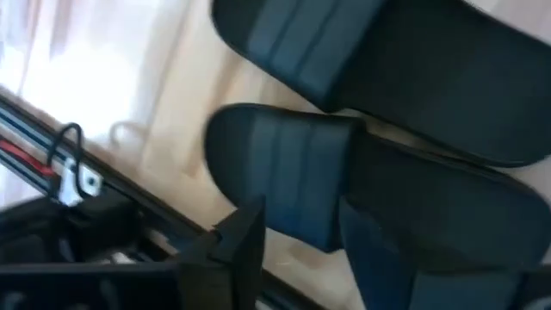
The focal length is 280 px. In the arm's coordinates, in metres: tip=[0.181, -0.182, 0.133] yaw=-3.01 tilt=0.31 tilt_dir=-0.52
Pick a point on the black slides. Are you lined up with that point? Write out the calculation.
Black slides: at (362, 180)
Spot straight below the gripper: (324, 166)
Offset right in the picture ~ 0.026 m
Offset up in the picture ~ -0.012 m
Picture right, in the arm's axes = (cos(yaw), sin(yaw)) = (cos(-3.01), sin(-3.01)) = (-0.991, -0.131)
Picture up, in the arm's axes = (-sin(yaw), cos(yaw)) = (0.131, -0.991)
Move = offset right * picture right + offset up * picture up = 0.026 * (-0.991, -0.131) + (-0.012) * (0.131, -0.991) = (-0.027, 0.008) m
Target = tip + move = (0.181, -0.182) + (-0.027, 0.008) = (0.154, -0.174) m
Distance to move = sqrt((-0.027)**2 + 0.008**2) = 0.028 m
Lined up (within 0.02 m)? 0.028 >= 0.02, so no
